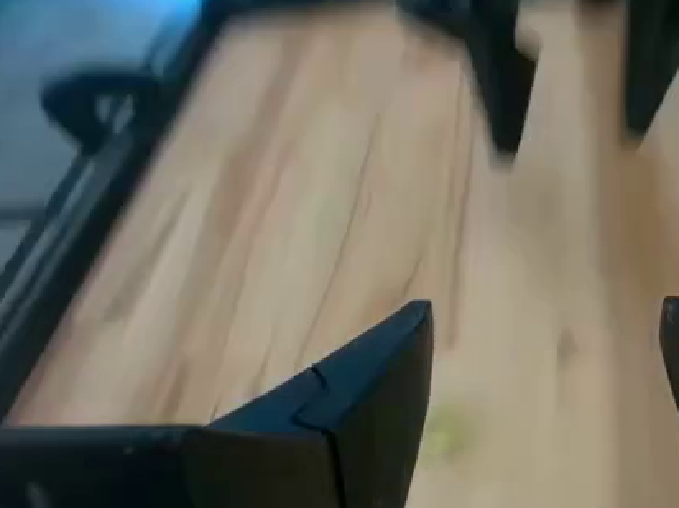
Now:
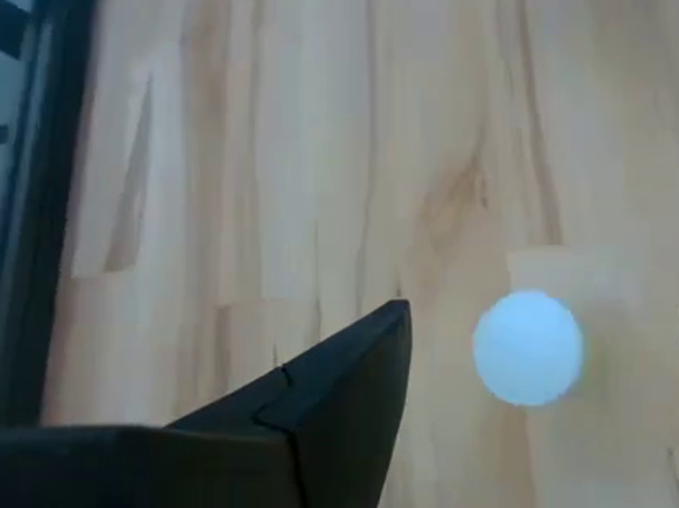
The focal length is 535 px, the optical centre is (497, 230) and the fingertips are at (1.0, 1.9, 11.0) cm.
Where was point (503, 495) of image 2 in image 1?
out of view
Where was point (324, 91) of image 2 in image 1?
[315, 218]
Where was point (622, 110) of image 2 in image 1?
[516, 269]
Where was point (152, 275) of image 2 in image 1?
[139, 328]
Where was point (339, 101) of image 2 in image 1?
[324, 227]
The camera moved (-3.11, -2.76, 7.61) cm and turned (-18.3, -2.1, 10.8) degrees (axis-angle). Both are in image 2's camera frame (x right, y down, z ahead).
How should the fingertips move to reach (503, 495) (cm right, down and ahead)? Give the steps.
Match in image 1: out of view, so can't triangulate
Depth by eye ~ 17.6 cm
Right of the camera = (x - centre x) * depth / focal length = (503 - 497) * 17.6 / 535 = 0.2 cm
Down from the camera = (y - centre y) * depth / focal length = (495 - 230) * 17.6 / 535 = 8.7 cm
Offset = (right, down, depth) - fingertips = (0.2, 8.7, 17.6) - (1.0, 1.9, 11.0) = (-0.8, 6.8, 6.6) cm
Between the fingers? no
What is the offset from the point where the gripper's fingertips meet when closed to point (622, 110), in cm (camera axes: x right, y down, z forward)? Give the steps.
Match in image 1: (516, 269)
Lens distortion: small
With the camera's turn undone = (516, 269) rotated by (18.3, 2.1, -10.8) degrees = (527, 90)
Parallax in x = 527 - 622 = -95 px
Pixels from centre = 527 - 497 = 30 px
Depth = (focal length * move right - pixels from centre * move ahead) / parallax = (535 * (-3.11) - 30 * 7.61) / (-95) = (-1663.85 - 228.3) / (-95) = -1892.15 / (-95) = 19.9 cm
Right of the camera = (x - centre x) * depth / focal length = (622 - 497) * 19.9 / 535 = 4.6 cm
Down from the camera = (y - centre y) * depth / focal length = (110 - 230) * 19.9 / 535 = -4.5 cm
Offset = (right, down, depth) - fingertips = (4.6, -4.5, 19.9) - (1.0, 1.9, 11.0) = (3.6, -6.4, 8.9) cm
Between the fingers? no
